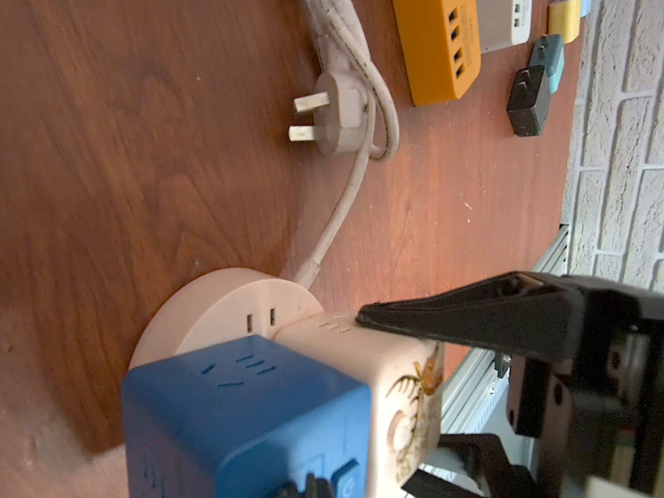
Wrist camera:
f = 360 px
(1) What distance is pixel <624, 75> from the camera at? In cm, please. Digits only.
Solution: 67.9
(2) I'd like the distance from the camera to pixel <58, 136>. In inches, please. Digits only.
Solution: 4.5
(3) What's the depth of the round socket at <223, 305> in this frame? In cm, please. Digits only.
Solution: 13.9
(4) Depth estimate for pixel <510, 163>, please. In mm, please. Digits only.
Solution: 453
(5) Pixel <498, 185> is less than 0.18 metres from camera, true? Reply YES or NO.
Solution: NO
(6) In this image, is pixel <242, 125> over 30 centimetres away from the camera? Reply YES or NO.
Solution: NO
